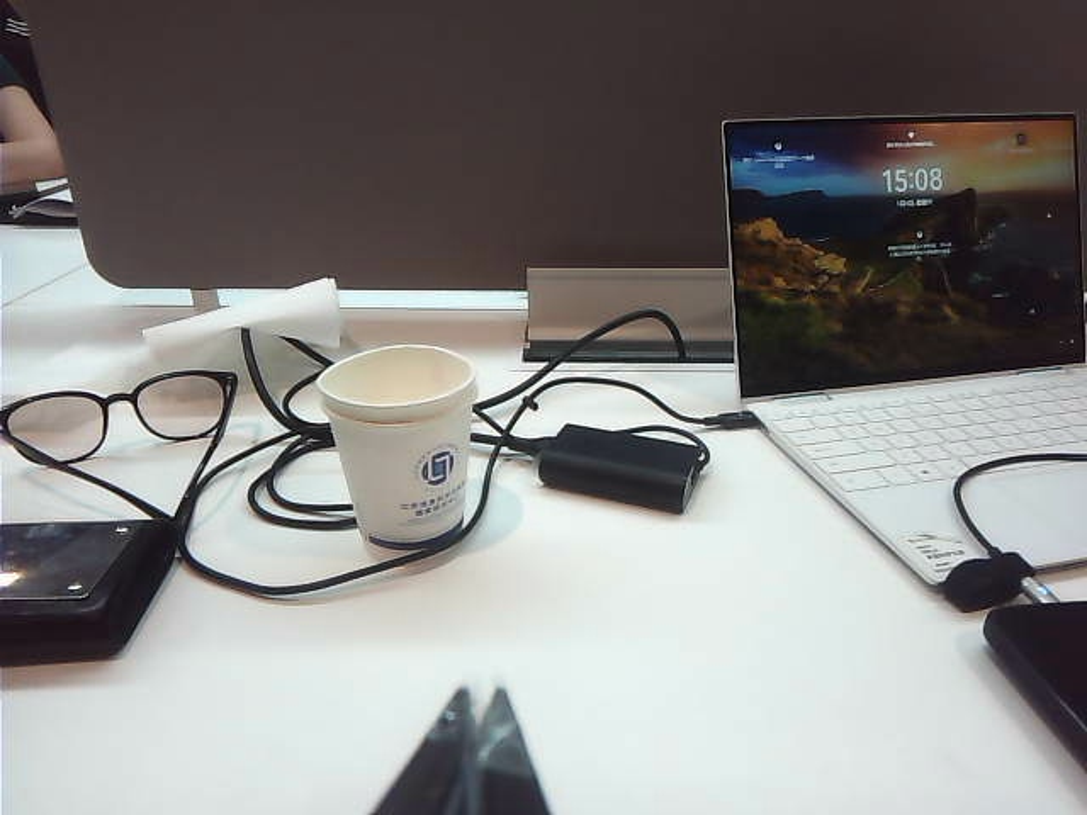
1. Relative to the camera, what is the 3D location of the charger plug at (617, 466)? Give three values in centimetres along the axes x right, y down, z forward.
(3.4, 3.3, 44.5)
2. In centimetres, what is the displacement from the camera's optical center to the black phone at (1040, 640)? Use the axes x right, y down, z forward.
(20.0, 9.6, 32.2)
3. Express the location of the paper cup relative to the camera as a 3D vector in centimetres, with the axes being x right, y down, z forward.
(-7.4, -1.4, 40.2)
